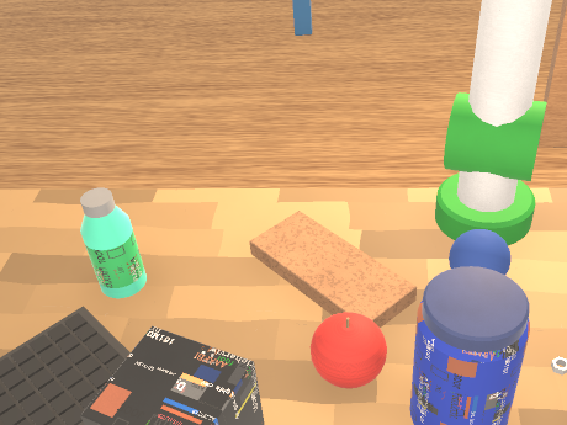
Query: How far off is the jar seen at <467, 357> from whoever took this picture (centimetres)? Write numbers in words.
Result: Forty-six centimetres
Query: How far off is point <43, 47> from whoever took this picture (centimetres)? Write numbers in words.
Result: Two hundred seventy-five centimetres
Query: How far off is point <291, 239> from whoever took this picture (centimetres)? Write numbers in words.
Result: Seventy-two centimetres
Query: How far off is point <465, 229> from whoever took this picture (centimetres)? Write numbers in words.
Result: Seventy centimetres
Query: How far off is point <467, 8> from whoever took this picture (centimetres)? Write numbers in words.
Result: Two hundred seventy centimetres
